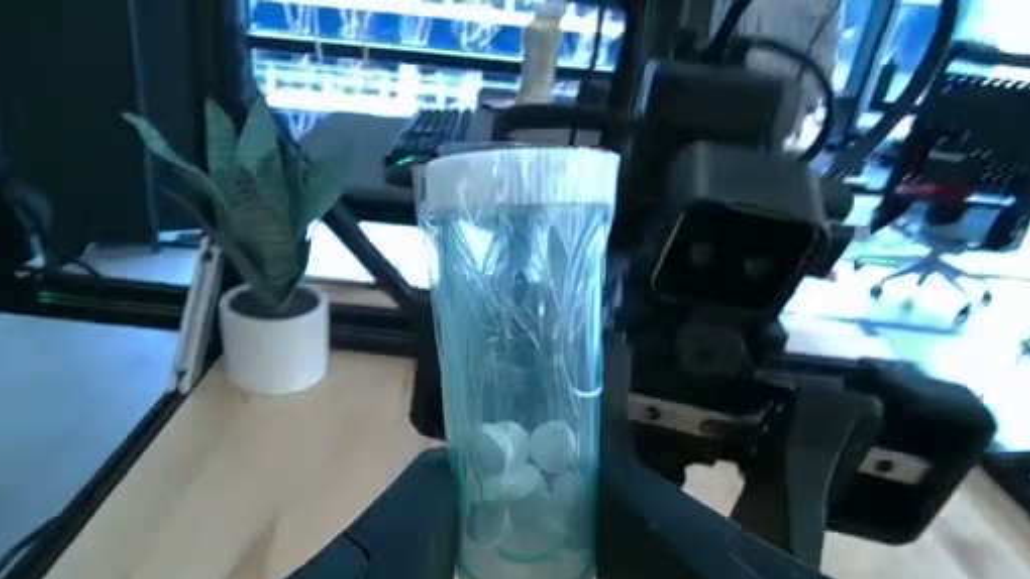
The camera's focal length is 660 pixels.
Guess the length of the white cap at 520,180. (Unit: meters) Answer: 0.027 meters
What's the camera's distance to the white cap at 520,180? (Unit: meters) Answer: 0.086 meters
